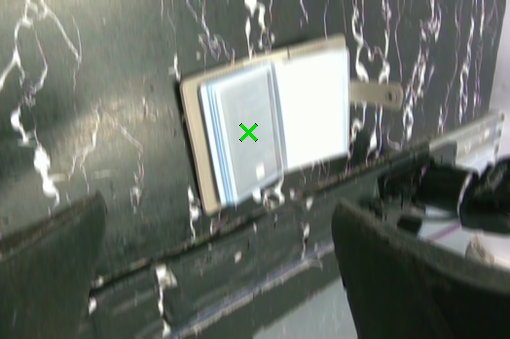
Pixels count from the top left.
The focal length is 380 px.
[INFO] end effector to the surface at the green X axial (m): 0.11
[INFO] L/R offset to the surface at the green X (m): right 0.02
